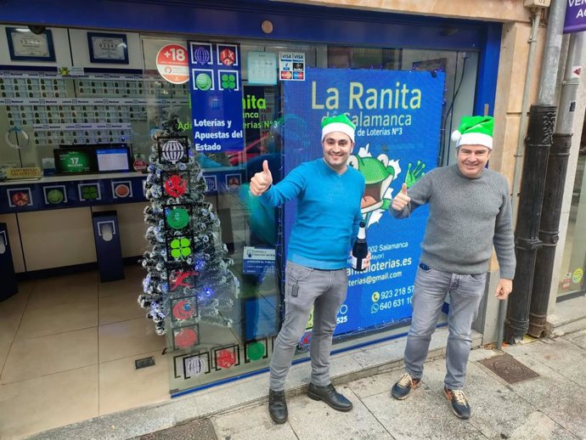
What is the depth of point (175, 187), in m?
3.122
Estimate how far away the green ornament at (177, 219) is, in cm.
320.5
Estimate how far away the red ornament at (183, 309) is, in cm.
336.1
